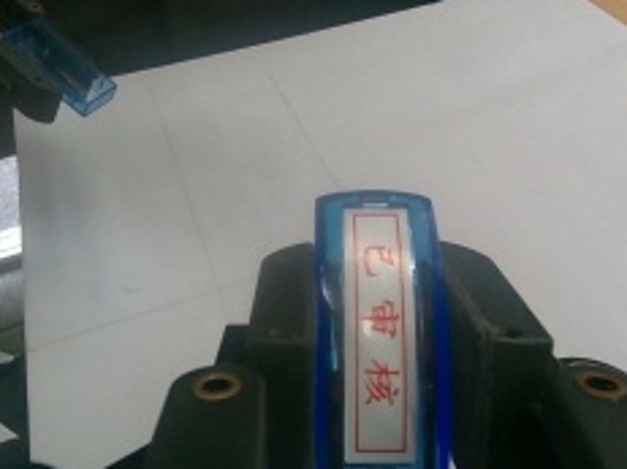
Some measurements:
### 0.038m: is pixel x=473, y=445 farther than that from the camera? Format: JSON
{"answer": true}

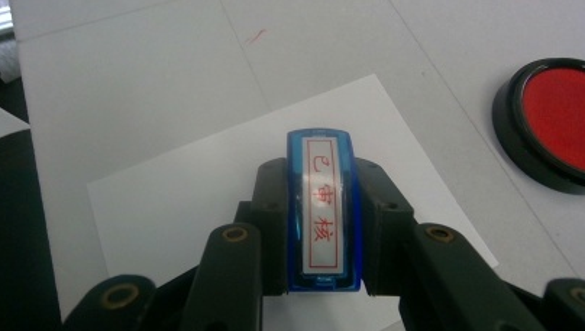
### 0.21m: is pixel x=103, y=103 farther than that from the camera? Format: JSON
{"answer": false}

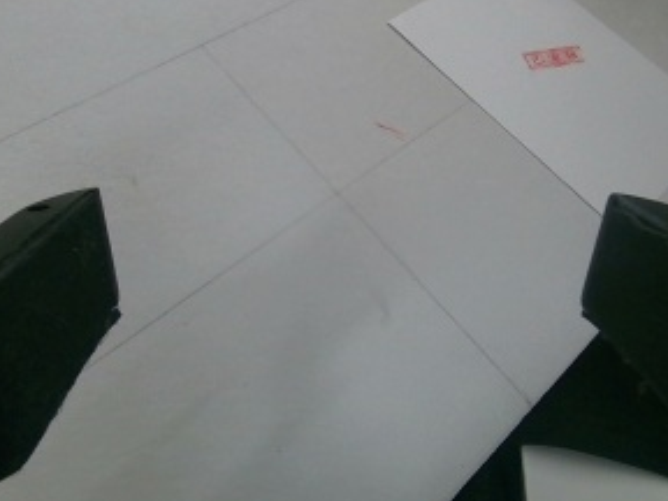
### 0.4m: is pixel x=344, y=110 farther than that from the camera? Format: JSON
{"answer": false}

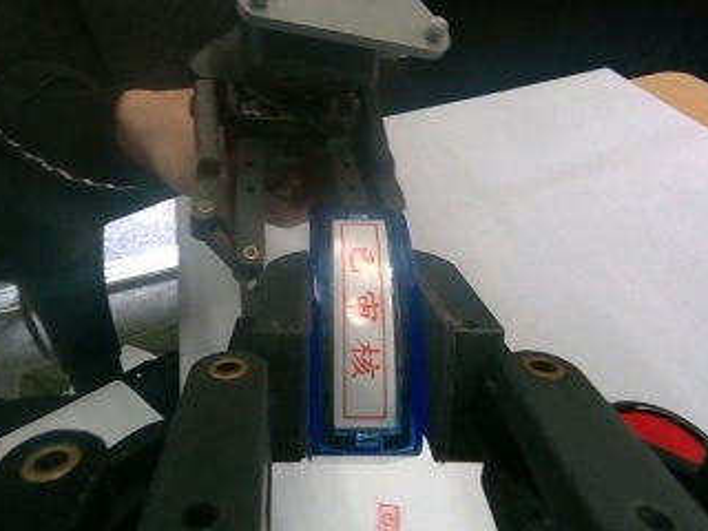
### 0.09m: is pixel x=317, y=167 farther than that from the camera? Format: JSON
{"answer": true}

